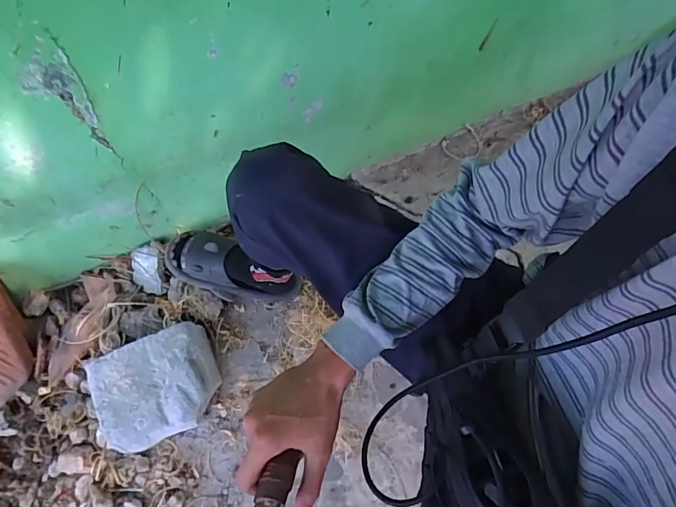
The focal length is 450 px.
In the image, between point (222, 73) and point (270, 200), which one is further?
point (222, 73)

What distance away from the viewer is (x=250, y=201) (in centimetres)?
50.0

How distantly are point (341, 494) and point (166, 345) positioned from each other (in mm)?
459

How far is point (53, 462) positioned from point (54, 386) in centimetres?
15.2

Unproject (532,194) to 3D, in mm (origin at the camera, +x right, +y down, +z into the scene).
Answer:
(169, -51, 389)

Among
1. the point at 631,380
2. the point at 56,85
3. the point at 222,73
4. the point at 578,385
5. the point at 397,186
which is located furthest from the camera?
the point at 397,186

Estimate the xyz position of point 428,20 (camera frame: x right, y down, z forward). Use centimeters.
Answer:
(15.0, -38.6, 74.3)

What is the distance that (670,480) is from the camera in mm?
318

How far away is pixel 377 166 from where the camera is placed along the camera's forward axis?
1076mm

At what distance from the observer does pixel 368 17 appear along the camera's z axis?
27.46 inches

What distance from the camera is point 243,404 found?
963mm

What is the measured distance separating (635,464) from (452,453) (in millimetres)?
142

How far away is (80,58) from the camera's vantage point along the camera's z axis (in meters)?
0.594

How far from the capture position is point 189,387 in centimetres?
88.7

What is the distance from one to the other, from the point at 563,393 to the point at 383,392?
529 mm

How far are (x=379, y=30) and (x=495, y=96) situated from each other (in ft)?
1.295

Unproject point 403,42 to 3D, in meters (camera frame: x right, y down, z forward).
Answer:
(0.112, -0.363, 0.773)

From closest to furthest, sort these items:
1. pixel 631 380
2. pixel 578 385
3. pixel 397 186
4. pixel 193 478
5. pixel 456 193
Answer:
pixel 631 380 → pixel 578 385 → pixel 456 193 → pixel 193 478 → pixel 397 186

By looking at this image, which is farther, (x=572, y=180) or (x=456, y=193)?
(x=456, y=193)

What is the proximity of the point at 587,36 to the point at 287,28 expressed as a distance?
0.660 m

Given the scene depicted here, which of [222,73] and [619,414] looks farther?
[222,73]

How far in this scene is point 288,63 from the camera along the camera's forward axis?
73.6cm

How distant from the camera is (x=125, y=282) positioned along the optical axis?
1023 mm
